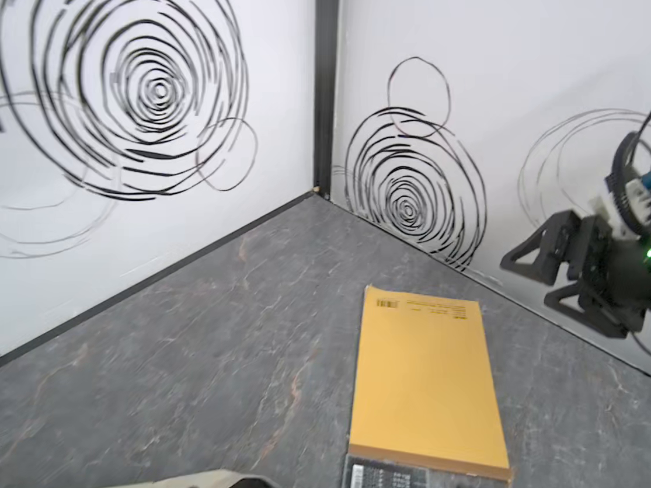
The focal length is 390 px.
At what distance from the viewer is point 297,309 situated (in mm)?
583

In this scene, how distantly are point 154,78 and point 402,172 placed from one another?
429 millimetres

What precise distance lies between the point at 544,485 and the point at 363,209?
57.2cm

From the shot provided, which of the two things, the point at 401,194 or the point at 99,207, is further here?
the point at 401,194

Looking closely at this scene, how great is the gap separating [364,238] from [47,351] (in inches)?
19.99

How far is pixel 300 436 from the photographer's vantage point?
43.3 centimetres

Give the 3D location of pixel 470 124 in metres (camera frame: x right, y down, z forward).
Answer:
(0.224, -0.169, 0.619)

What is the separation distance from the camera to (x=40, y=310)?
0.56 metres

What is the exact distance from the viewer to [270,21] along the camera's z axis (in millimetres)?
655

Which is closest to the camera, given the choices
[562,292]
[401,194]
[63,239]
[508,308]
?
[562,292]

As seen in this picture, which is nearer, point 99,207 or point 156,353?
point 156,353

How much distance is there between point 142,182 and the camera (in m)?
0.60

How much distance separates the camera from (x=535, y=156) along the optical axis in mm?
569

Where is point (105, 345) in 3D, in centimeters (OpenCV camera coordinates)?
(-29.6, 13.0, 52.4)

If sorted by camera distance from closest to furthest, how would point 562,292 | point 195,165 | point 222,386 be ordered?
point 562,292, point 222,386, point 195,165

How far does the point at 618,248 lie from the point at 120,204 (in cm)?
61.4

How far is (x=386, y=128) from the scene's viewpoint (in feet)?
2.40

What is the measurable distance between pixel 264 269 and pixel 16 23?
404 mm

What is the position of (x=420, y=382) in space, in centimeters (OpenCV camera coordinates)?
(12.1, 16.7, 48.5)

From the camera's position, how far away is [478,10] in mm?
553

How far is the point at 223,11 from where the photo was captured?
1.950 feet

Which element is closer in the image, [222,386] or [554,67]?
[222,386]

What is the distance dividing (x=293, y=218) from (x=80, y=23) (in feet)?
1.35
